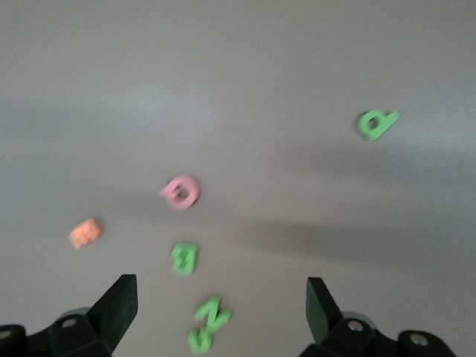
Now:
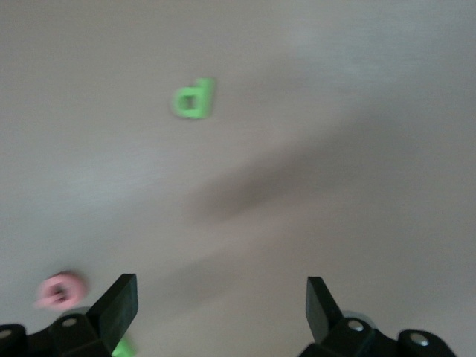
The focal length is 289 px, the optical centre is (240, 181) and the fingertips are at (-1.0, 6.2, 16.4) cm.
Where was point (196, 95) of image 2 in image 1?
[380, 121]
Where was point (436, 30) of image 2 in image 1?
out of view
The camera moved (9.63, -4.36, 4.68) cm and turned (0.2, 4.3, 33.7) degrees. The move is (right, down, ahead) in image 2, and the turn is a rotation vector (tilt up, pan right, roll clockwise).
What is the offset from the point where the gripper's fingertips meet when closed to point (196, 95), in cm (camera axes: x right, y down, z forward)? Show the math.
Same point in image 1: (380, 121)
Lens distortion: small
With the camera's turn undone = (380, 121) rotated by (-0.2, -4.3, -33.7) degrees = (301, 64)
Disparity in x = 301 - 196 = 105 px
Pixels from centre = 301 - 240 = 61 px
Depth = (focal length · move right - pixels from centre · move ahead) / disparity = (289 · 9.63 - 61 · 4.68) / 105 = (2783.07 - 285.48) / 105 = 2497.59 / 105 = 23.8 cm
Right of the camera = (x - centre x) · depth / focal length = (196 - 240) · 23.8 / 289 = -3.6 cm
Down from the camera = (y - centre y) · depth / focal length = (95 - 181) · 23.8 / 289 = -7.1 cm
Offset = (right, down, depth) - fingertips = (-3.6, -7.1, 23.8) - (-1.0, 6.2, 16.4) = (-2.6, -13.3, 7.4) cm
Between the fingers? no
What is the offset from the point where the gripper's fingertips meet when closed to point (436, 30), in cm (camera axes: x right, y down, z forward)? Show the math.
Same point in image 1: out of view, so can't triangulate
Depth by eye ≈ 23.6 cm
Right of the camera ≈ 16.2 cm
Down from the camera ≈ -12.5 cm
Offset = (right, down, depth) - fingertips = (16.2, -12.5, 23.6) - (-1.0, 6.2, 16.4) = (17.2, -18.7, 7.2) cm
Between the fingers? no
